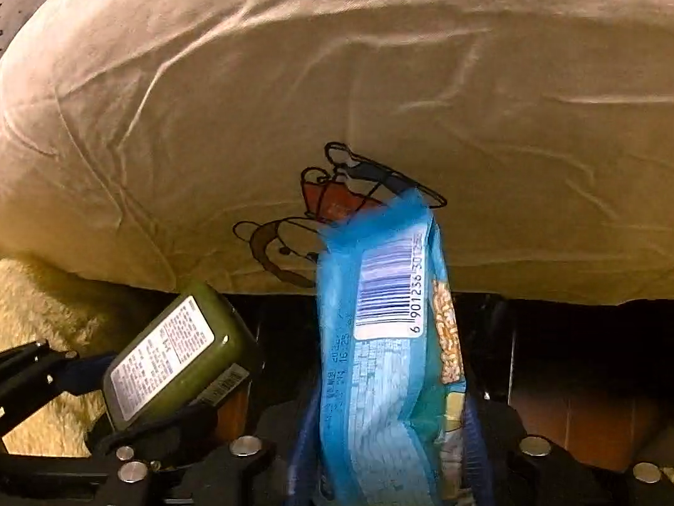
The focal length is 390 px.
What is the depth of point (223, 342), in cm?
14.2
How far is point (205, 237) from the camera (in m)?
0.186
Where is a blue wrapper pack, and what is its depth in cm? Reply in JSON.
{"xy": [392, 367], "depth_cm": 8.6}
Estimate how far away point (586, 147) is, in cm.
10.0
